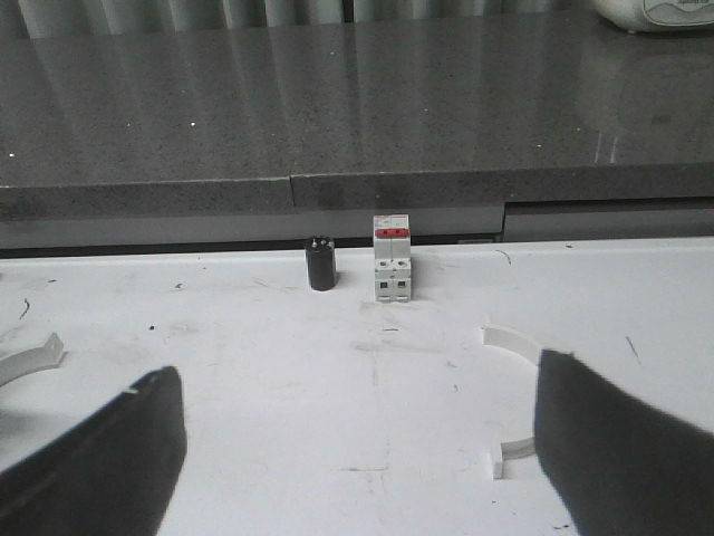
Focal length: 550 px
**Question:** Along the approach vector, what's the offset from the TCP to the breaker at (x=393, y=237)?
**Answer:** Approx. 39.1 centimeters

**Question:** Work out how far left or right the breaker at (x=393, y=237) is from the claw.
**Answer:** Right: 3.1 centimeters

